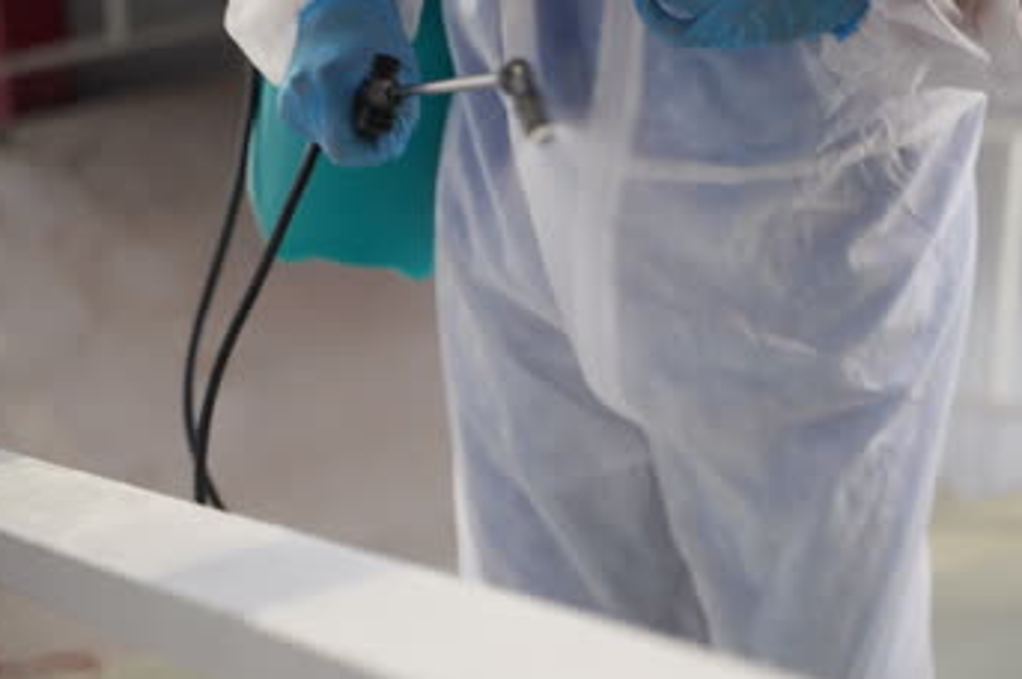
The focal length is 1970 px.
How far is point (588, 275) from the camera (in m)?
1.674
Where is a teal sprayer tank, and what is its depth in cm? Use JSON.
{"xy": [373, 192], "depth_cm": 187.0}
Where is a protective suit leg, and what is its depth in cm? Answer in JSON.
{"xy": [540, 433], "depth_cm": 179.8}
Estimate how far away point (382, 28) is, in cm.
167.5
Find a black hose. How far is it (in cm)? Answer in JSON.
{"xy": [242, 311], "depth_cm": 184.8}
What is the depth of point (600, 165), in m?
1.646
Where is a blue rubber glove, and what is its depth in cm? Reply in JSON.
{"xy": [347, 69], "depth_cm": 164.8}
